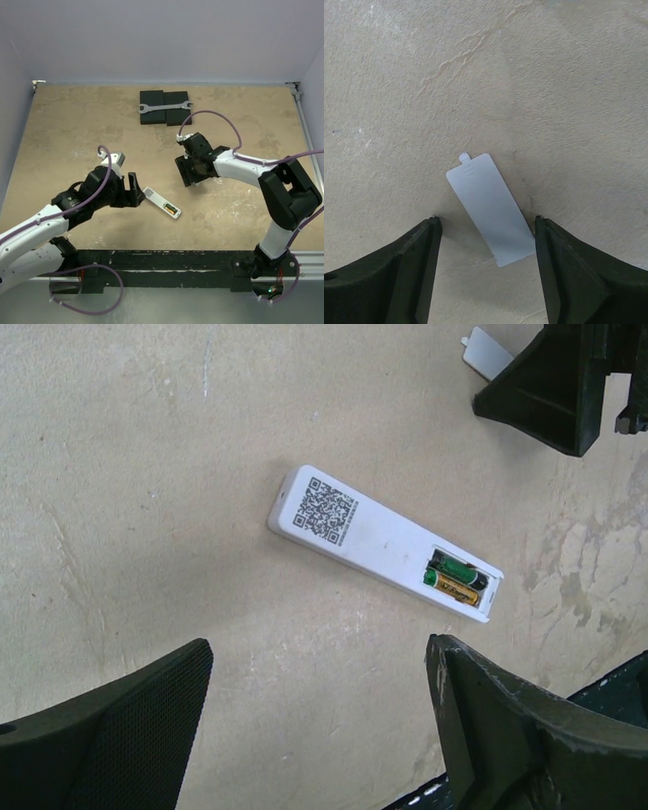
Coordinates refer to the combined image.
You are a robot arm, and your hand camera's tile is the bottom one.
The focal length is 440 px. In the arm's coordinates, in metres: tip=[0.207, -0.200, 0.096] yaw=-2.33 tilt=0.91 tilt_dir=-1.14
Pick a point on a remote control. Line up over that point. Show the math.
Remote control: pixel (367, 537)
Going straight down, the gripper lands at: (259, 614)
Error right in the image ≈ 0.051 m
Error up in the image ≈ 0.041 m
Image right, in the arm's axes = (cos(yaw), sin(yaw)) = (cos(-2.33), sin(-2.33)) = (-0.688, -0.725)
Image up, in the arm's axes = (-sin(yaw), cos(yaw)) = (0.725, -0.688)
Move = error right * image right + error up * image up = 0.051 * (-0.688, -0.725) + 0.041 * (0.725, -0.688) = (-0.005, -0.065) m
Goal = tip + move = (0.207, -0.200) + (-0.005, -0.065) = (0.202, -0.265) m
Length of the move = sqrt((-0.005)^2 + (-0.065)^2) = 0.065 m
Lined up before the move (within 0.02 m)? 0.065 >= 0.02, so no
